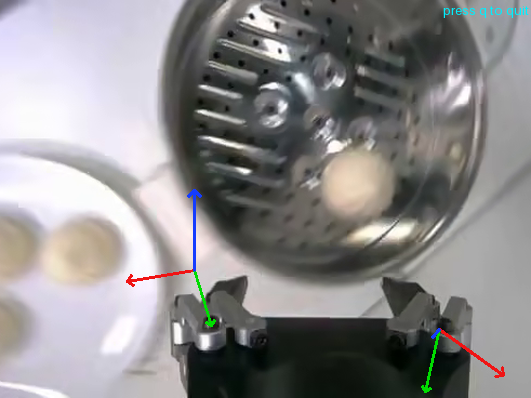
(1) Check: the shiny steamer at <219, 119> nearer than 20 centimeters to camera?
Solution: No.
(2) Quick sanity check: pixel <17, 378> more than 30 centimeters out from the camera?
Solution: Yes.
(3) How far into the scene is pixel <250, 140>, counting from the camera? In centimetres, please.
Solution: 35.3 centimeters.
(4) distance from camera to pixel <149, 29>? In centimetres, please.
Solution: 46.8 centimeters.
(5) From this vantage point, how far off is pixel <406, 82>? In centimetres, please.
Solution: 37.9 centimeters.
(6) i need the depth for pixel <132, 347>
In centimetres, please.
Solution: 47.9 centimeters.
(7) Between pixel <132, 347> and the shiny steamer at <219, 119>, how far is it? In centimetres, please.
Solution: 32.9 centimeters.
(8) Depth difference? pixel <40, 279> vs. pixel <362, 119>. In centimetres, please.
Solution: 8.8 centimeters.
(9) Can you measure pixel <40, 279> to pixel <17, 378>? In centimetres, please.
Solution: 11.9 centimeters.
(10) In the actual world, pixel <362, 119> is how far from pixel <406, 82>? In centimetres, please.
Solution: 6.9 centimeters.
